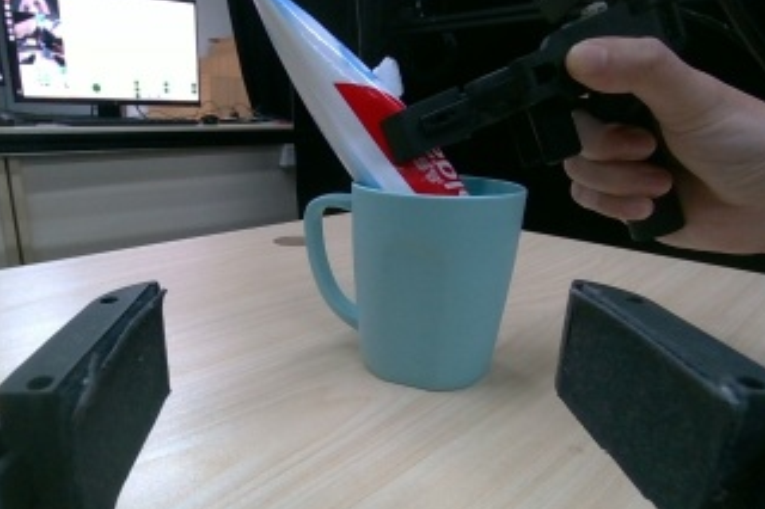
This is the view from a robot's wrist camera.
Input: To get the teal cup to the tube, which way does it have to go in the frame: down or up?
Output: up
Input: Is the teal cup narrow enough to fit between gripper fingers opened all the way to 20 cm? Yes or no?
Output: yes
